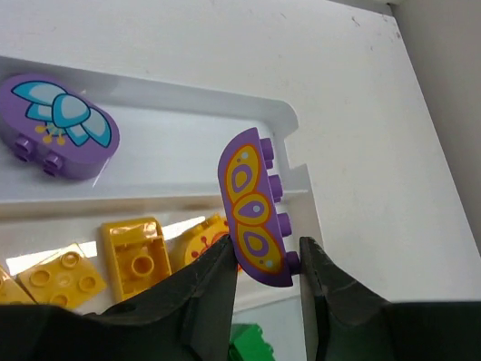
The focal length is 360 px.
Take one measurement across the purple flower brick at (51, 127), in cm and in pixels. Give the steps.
Actual size ≈ 4.7 cm
Endpoints: (30, 160), (74, 94)
Size in the image = √((74 − 30)² + (160 − 94)²) = 79 px
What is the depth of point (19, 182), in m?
0.206
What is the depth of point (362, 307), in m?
0.075
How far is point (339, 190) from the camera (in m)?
0.373
